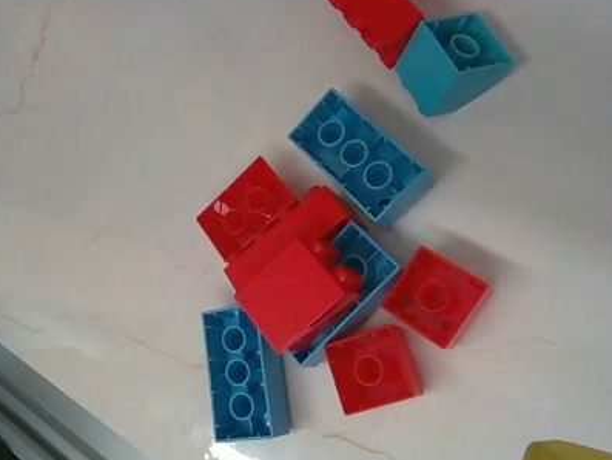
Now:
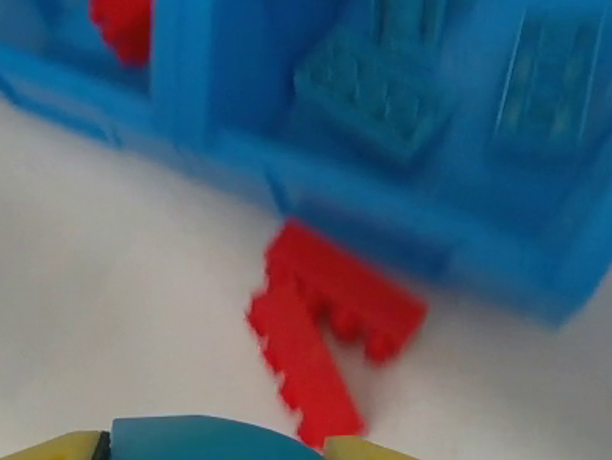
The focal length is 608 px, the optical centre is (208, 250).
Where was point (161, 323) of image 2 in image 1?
[257, 12]
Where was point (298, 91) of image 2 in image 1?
out of view
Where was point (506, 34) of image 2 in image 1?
out of view
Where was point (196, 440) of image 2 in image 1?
on the gripper
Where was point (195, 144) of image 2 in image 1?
out of view
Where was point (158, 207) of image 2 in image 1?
out of view
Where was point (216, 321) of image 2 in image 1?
out of view
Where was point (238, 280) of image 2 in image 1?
out of view
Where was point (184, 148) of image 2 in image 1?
out of view
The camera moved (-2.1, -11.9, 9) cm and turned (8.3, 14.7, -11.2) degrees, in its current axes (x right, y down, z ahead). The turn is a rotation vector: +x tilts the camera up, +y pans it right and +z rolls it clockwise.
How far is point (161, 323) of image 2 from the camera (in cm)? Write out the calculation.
Match in image 1: (257, 12)
Lens distortion: small
With the camera's turn undone = (257, 12) rotated by (-8.3, -14.7, 11.2) degrees = (137, 106)
Parallax in y = 106 − 323 = -217 px
Pixels from centre = 106 − 250 = -144 px
Depth = (focal length × move down − pixels from centre × move ahead) ÷ parallax = (608 × (-11.9) − (-144) × 9) ÷ (-217) = (-7235.2 − (-1296)) ÷ (-217) = -5939.2 ÷ (-217) = 27.4 cm
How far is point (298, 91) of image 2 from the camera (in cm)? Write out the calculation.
Match in image 1: out of view, so can't triangulate
Estimated depth ≈ 28.1 cm
